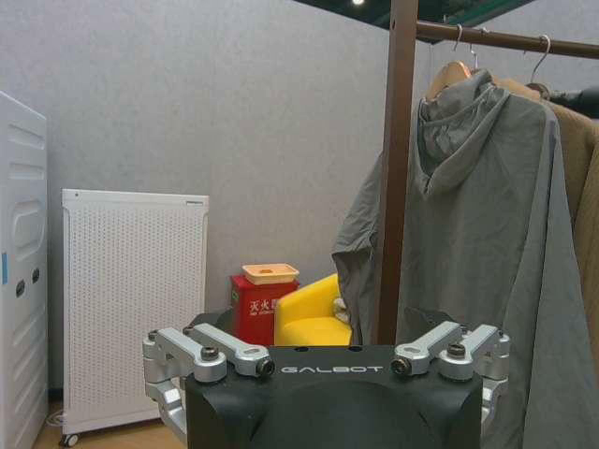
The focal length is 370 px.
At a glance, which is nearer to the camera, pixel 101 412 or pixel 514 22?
pixel 101 412

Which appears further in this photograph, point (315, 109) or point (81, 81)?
point (315, 109)

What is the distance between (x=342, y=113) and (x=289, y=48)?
1.604ft

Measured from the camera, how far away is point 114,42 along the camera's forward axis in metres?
1.728

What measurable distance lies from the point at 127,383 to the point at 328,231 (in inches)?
53.71

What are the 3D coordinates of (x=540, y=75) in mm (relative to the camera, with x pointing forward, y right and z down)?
(1795, 1173, -757)

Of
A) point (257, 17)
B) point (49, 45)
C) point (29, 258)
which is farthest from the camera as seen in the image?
point (257, 17)

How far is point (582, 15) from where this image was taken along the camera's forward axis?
5.570 ft

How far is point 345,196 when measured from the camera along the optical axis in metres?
2.361

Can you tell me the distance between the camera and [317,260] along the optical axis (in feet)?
7.652

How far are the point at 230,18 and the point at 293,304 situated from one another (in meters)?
1.548

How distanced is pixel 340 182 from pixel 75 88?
4.883ft

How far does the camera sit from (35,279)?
1405 mm

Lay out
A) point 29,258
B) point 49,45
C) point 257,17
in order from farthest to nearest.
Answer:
point 257,17, point 49,45, point 29,258

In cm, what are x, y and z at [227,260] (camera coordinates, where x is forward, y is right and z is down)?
(208.2, -41.6, 17.7)

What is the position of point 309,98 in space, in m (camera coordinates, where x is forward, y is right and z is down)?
(2.185, 0.045, -0.776)

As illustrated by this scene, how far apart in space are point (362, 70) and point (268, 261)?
4.371 ft

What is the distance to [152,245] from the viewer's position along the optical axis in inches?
60.58

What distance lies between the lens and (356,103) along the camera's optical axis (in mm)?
2321

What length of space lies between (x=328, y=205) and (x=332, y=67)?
2.736ft

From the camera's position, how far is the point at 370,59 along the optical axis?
2328 mm

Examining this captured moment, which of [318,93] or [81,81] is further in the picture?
[318,93]

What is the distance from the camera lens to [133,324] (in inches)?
61.03
